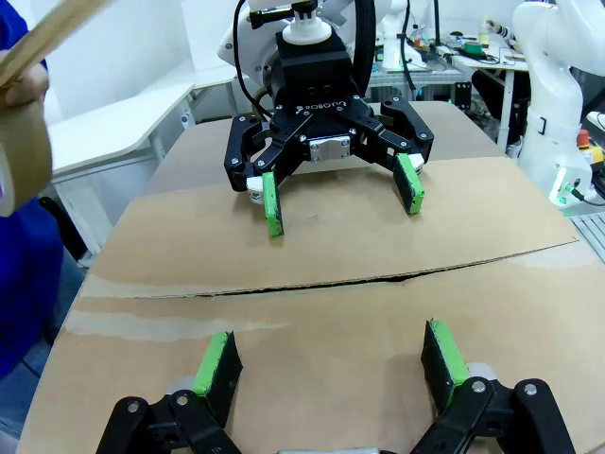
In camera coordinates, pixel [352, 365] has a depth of 246mm.
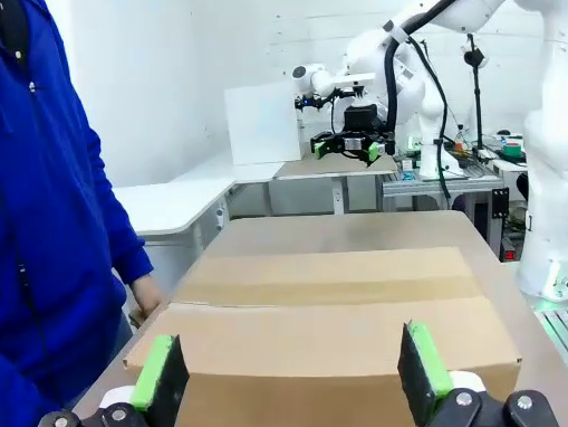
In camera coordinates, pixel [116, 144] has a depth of 1977mm.
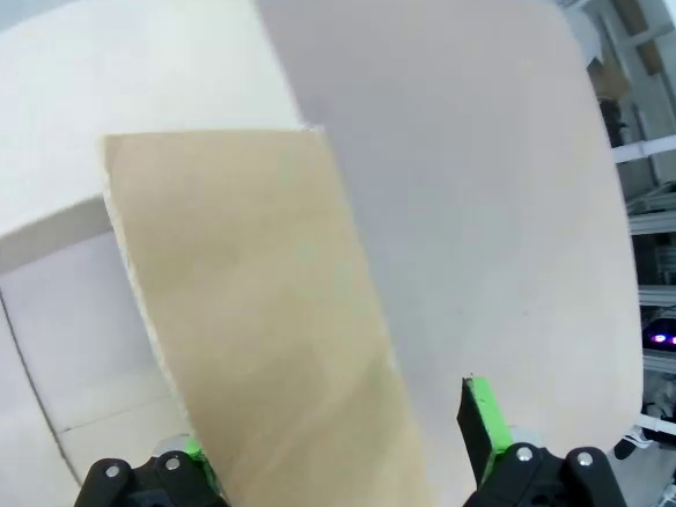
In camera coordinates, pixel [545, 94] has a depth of 399mm.
